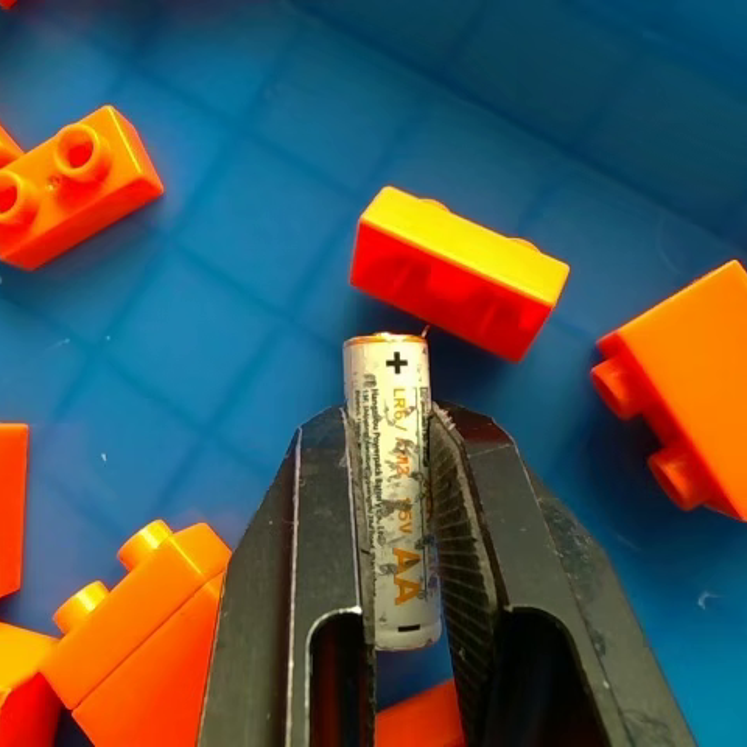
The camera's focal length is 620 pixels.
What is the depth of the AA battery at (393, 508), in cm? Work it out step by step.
True size: about 4.6 cm
Edges: (384, 333), (401, 650)
Size in pixels = sqrt((401 - 384)^2 + (650 - 333)^2) = 317 px
Distance = focal length * true size / size in pixels = 620 * 4.6 / 317 = 9.0 cm
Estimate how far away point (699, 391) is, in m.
0.09
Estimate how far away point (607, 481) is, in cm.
10.5
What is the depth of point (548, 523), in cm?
6.7
